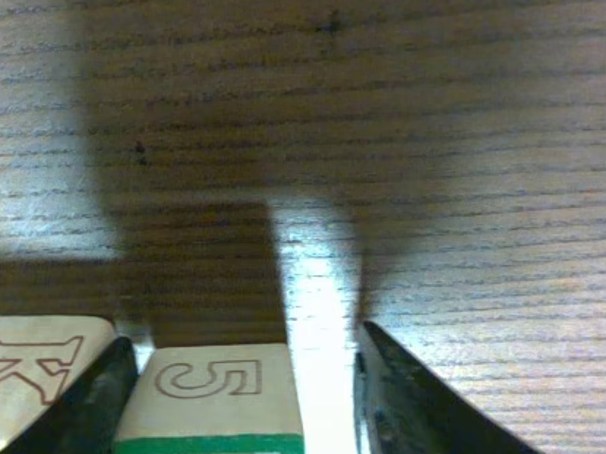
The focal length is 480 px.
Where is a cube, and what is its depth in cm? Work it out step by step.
Position in the image: (211, 412)
Edges: (129, 404), (296, 404)
Apparent span = 296 - 129 = 167 px
Physical span ≈ 2.9 cm
Distance from the camera = focal length * physical span / apparent span = 480 * 2.9 / 167 = 8.3 cm
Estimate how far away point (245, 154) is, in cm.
8.4
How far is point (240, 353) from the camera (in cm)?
9.8
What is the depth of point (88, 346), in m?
0.094
